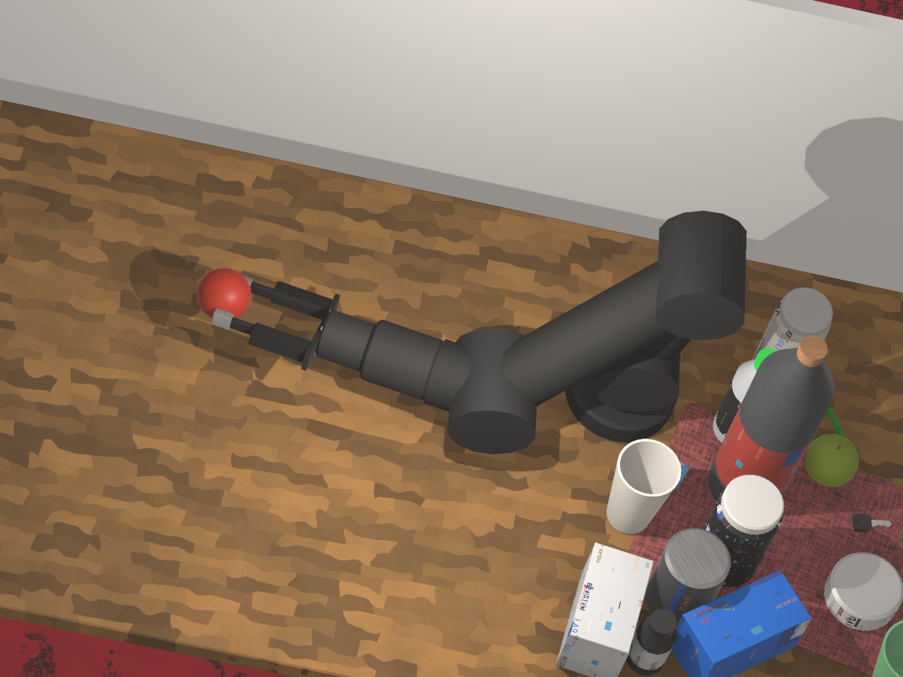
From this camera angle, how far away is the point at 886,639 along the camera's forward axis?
12.872 ft

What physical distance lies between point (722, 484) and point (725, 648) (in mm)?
228

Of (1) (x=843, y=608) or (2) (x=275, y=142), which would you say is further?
(2) (x=275, y=142)

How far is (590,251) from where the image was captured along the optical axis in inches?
166.72

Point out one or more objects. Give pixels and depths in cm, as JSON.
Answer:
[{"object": "cup", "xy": [641, 484], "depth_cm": 404.8}, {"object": "can", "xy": [863, 591], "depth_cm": 402.0}]

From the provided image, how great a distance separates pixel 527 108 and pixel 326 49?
0.248 metres

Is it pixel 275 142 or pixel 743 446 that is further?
pixel 275 142

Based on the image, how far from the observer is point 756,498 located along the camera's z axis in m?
3.933

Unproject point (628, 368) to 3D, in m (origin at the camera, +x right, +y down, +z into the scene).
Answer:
(0.197, 0.034, 3.987)

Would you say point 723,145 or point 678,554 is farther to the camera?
point 723,145

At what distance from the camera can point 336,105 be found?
4279 mm

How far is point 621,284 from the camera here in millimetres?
3921

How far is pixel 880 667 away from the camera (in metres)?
3.937

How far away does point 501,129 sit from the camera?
4.273 m

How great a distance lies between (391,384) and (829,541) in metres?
0.539

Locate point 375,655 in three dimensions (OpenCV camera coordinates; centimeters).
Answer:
(-8.3, 34.6, 392.1)

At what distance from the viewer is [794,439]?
392.8 cm

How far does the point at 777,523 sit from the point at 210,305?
671mm
